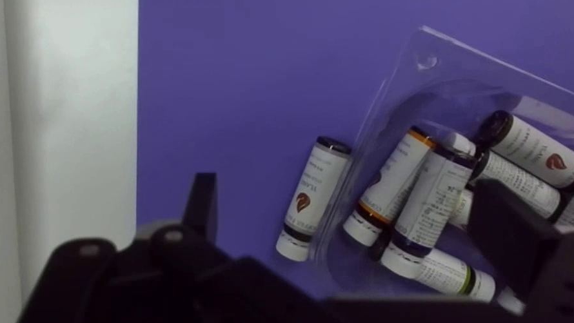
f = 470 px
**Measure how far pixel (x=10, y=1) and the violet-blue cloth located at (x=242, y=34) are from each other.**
roughly 0.148 metres

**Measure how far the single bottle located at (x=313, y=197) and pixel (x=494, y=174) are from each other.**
roughly 0.107 metres

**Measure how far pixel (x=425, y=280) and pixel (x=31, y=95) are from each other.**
roughly 0.276 metres

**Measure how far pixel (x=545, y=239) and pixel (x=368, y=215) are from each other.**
roughly 0.164 metres

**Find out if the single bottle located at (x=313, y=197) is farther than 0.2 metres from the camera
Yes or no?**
yes

